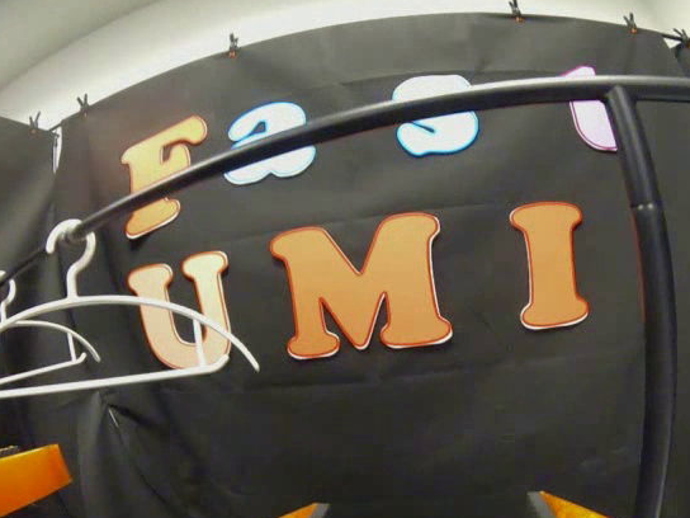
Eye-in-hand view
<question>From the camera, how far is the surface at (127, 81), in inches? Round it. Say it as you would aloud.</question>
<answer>forty-five inches</answer>
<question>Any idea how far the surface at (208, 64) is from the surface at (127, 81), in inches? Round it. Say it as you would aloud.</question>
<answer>fourteen inches</answer>
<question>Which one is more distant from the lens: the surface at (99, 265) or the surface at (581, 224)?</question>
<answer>the surface at (99, 265)</answer>
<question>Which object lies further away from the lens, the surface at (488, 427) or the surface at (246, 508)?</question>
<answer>the surface at (246, 508)</answer>
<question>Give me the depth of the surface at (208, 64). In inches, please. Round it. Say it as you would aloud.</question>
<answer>forty-two inches</answer>
